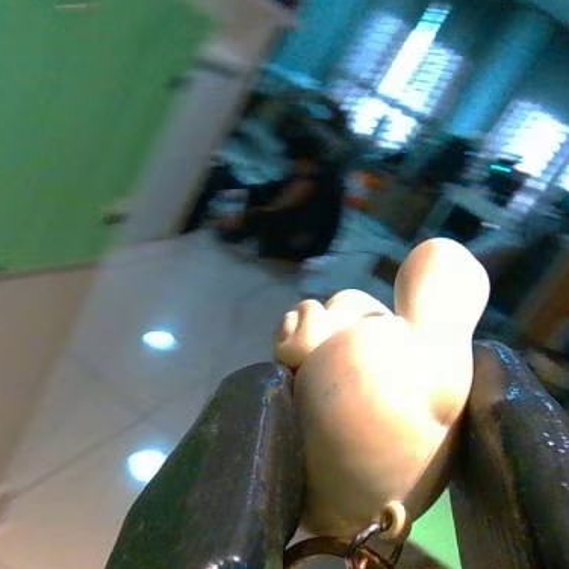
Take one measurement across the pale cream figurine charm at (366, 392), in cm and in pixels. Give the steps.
True size ~ 2.5 cm
Edge pixels: (295, 405), (472, 373)
Apparent size = sqrt((472 - 295)**2 + (405 - 373)**2) = 180 px
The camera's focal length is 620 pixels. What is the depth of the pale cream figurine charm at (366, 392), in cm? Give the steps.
Distance = focal length * true size / apparent size = 620 * 2.5 / 180 = 8.6 cm
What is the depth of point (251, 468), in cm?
6.7
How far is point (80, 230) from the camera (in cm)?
76.0
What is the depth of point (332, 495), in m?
0.083
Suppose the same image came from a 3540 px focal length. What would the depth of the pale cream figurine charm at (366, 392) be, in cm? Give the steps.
Distance = focal length * true size / apparent size = 3540 * 2.5 / 180 = 49.2 cm
